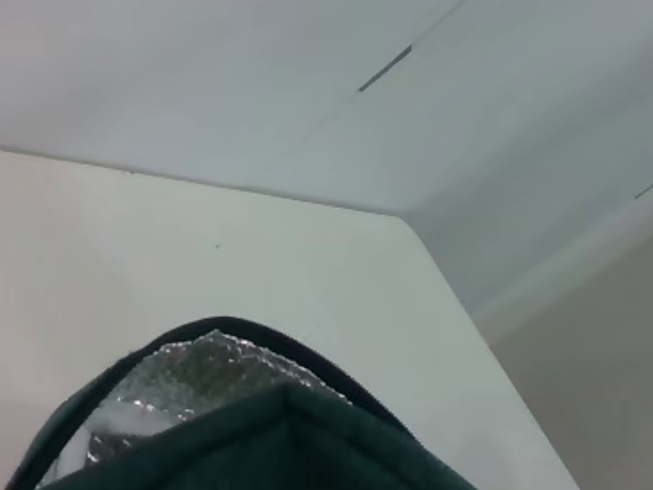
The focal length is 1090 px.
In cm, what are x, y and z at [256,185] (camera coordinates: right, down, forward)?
(-4.5, -3.9, 71.2)

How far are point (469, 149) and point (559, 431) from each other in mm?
929

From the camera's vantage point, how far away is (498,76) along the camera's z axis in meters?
0.765

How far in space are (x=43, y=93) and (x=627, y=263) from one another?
1278 mm

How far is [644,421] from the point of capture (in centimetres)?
163.7

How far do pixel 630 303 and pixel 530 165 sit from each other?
0.722m

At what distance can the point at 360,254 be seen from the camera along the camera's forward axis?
80.3cm

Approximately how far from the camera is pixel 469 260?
45.90 inches

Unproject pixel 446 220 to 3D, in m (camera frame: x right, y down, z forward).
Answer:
(0.111, -0.022, 1.003)

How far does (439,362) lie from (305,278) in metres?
0.149

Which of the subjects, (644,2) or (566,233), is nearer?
(644,2)

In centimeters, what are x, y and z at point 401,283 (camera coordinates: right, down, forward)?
(5.8, 3.0, 83.4)

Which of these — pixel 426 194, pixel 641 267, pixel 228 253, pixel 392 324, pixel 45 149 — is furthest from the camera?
pixel 641 267

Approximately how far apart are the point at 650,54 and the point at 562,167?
0.181 metres

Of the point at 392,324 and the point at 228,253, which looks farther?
the point at 392,324

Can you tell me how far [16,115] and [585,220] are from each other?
90.8cm

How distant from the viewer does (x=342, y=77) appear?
2.113ft

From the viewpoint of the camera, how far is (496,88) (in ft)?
2.580

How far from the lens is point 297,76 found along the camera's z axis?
61.3 cm

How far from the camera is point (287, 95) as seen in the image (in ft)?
2.060

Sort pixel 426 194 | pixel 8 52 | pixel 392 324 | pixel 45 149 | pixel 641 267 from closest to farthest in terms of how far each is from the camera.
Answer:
pixel 8 52 < pixel 45 149 < pixel 392 324 < pixel 426 194 < pixel 641 267

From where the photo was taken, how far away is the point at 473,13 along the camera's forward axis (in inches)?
25.98
